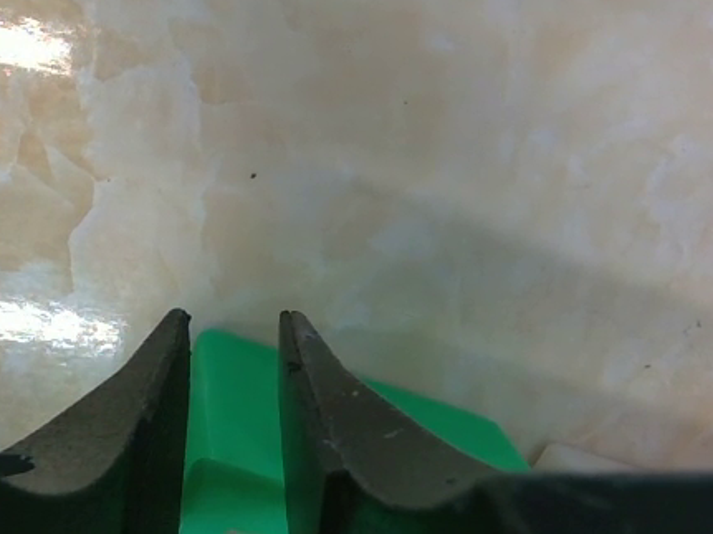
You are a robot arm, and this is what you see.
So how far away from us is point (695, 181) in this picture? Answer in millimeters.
Looks like 223mm.
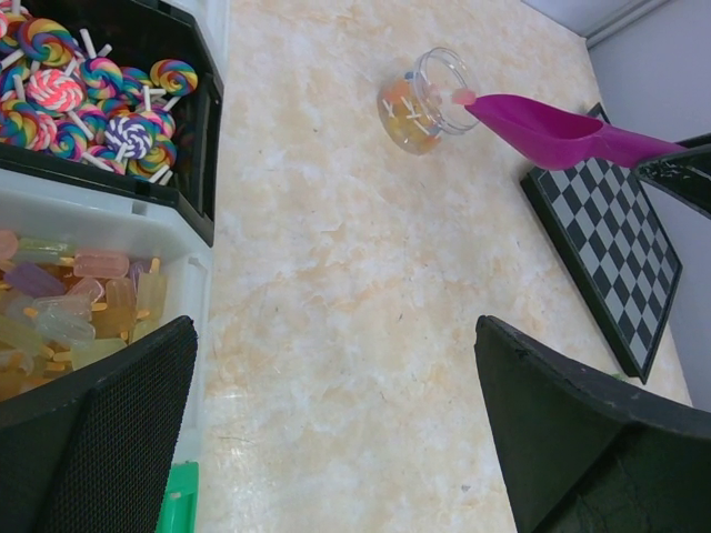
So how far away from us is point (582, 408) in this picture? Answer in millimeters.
Looks like 86mm.
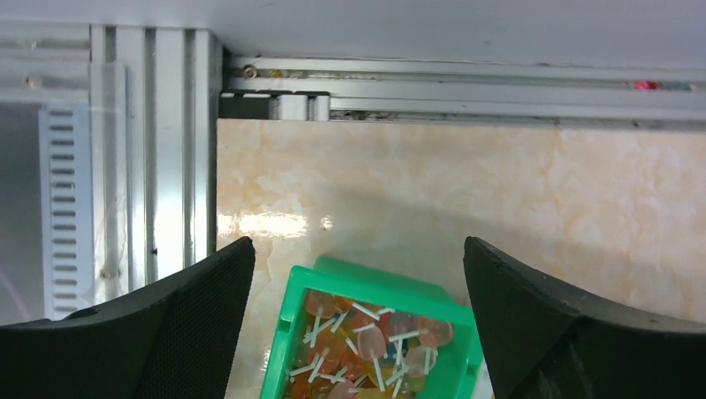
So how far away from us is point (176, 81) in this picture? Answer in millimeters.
Looks like 271mm.
